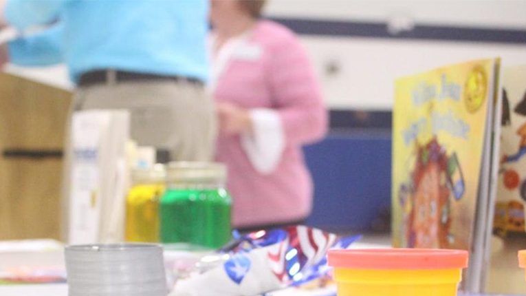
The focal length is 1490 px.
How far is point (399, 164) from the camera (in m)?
1.305
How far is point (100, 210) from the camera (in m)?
1.483
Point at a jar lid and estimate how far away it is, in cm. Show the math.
Position in the image: (399, 259)
Edge pixels: (329, 257), (467, 259)
Size in pixels = √((467 - 329)² + (259 - 257)²) = 138 px
Real size ≈ 7.3 cm
Distance from the camera = focal length × real size / size in pixels = 1490 × 7.3 / 138 = 78.8 cm
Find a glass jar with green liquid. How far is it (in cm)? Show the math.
Position in the image: (196, 206)
Edge pixels: (194, 162), (196, 248)
Size in pixels = √((196 - 194)² + (248 - 162)²) = 86 px
Real size ≈ 8.6 cm
Distance from the camera = focal length × real size / size in pixels = 1490 × 8.6 / 86 = 149.0 cm
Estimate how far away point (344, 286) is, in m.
0.792
